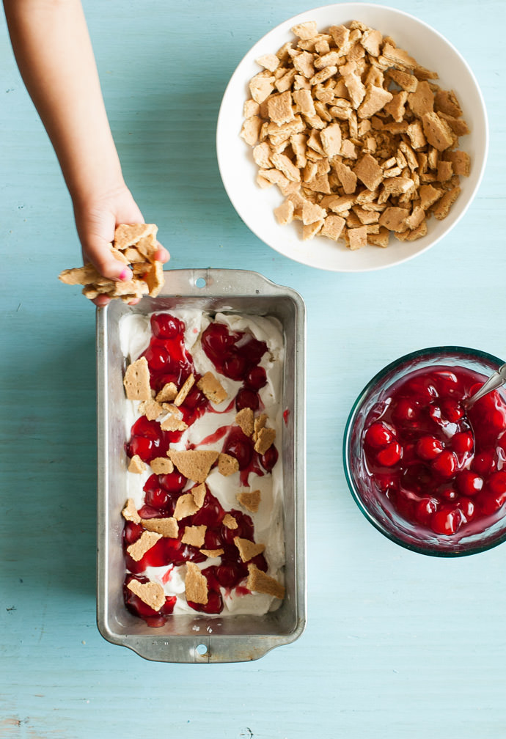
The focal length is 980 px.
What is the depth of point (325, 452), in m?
0.738
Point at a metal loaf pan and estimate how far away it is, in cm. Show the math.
Position in the image: (114, 476)
Edge pixels: (194, 662), (212, 269)
Size in pixels = √((212 − 194)² + (662 − 269)²) = 393 px
True size ≈ 27.0 cm
Distance from the camera = focal length × true size ÷ size in pixels = 980 × 27.0 ÷ 393 = 67.3 cm
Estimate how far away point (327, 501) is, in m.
0.739
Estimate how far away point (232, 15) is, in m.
0.747
